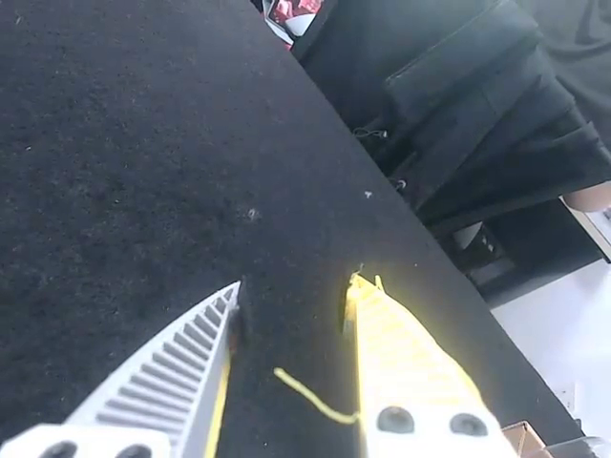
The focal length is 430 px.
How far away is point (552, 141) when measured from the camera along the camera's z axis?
496 millimetres

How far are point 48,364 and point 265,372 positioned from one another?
9.7 centimetres

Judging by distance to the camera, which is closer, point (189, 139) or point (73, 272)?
point (73, 272)

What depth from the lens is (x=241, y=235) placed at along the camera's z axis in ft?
0.832

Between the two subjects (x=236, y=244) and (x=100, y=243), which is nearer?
(x=100, y=243)

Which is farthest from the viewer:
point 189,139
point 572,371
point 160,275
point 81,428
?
point 572,371

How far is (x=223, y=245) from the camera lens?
24.1 cm

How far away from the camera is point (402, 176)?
0.522 metres

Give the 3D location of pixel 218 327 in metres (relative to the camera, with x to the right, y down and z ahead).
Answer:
(-0.019, 0.026, 0.109)

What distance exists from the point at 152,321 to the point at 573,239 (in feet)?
4.309

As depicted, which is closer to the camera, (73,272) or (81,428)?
(81,428)

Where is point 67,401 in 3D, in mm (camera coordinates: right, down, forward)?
(-81, 64, 156)

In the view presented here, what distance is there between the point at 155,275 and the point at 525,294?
1.397 metres

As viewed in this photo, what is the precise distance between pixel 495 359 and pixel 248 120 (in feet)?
0.925

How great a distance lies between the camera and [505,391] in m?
0.353

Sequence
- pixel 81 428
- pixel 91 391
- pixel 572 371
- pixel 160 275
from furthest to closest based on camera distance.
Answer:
pixel 572 371
pixel 160 275
pixel 91 391
pixel 81 428

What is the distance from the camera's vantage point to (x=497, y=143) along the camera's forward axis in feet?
1.660

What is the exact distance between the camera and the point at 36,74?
0.223 metres

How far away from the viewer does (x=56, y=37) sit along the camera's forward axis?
0.803 ft

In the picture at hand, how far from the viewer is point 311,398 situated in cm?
22.5

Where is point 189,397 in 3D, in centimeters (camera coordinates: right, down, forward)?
(-2.1, 3.4, 8.5)

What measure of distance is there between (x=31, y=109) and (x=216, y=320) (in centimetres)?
16.4

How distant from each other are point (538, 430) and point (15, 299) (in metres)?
0.384
